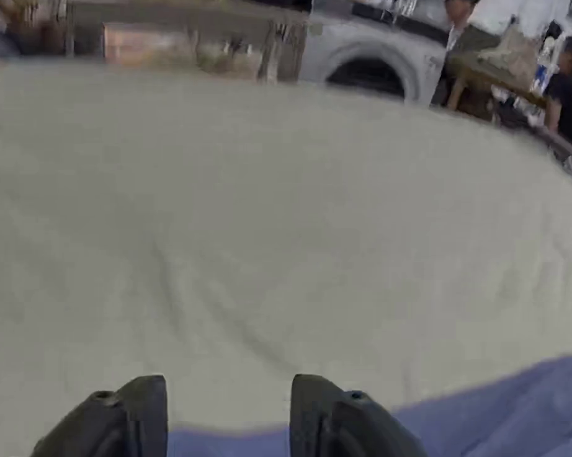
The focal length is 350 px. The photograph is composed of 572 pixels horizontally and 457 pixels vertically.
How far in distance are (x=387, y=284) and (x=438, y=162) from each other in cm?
39.2

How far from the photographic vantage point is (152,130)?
1.656ft

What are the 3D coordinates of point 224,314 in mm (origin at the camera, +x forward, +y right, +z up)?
(269, -47, -68)

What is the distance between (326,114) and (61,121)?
0.522 meters

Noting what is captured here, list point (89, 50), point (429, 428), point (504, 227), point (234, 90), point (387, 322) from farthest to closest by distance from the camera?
1. point (89, 50)
2. point (234, 90)
3. point (504, 227)
4. point (387, 322)
5. point (429, 428)

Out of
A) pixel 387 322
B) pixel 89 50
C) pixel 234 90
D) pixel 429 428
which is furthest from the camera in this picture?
pixel 89 50

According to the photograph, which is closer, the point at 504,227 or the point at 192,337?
the point at 192,337

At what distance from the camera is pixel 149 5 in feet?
2.814

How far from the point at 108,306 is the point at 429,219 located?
39.1 centimetres

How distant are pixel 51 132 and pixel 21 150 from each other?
7.0cm

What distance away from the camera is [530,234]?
1.614 ft

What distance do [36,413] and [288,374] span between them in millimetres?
176

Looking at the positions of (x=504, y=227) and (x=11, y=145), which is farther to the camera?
(x=504, y=227)

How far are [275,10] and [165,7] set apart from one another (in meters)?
0.374

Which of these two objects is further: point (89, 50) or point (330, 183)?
point (89, 50)

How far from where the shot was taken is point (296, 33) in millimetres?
1192

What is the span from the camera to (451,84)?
4.602ft

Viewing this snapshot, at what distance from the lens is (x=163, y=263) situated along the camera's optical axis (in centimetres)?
29.3

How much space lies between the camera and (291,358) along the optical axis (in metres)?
0.252

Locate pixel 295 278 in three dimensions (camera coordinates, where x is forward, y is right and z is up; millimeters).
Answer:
(318, 9, -45)

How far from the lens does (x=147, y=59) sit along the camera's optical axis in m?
1.440

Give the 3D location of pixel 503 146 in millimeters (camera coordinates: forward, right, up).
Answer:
(880, 624, 223)

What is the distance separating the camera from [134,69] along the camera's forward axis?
0.819 metres
